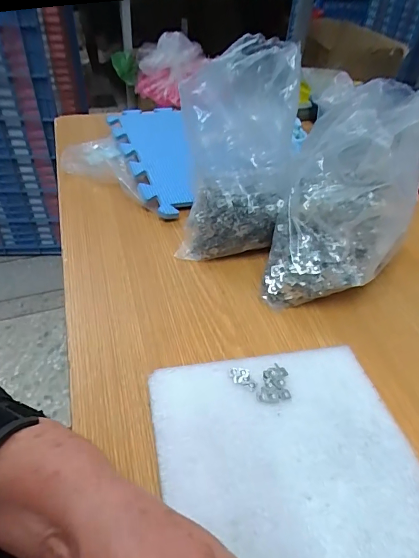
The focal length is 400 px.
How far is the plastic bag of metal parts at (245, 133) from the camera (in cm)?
44.3
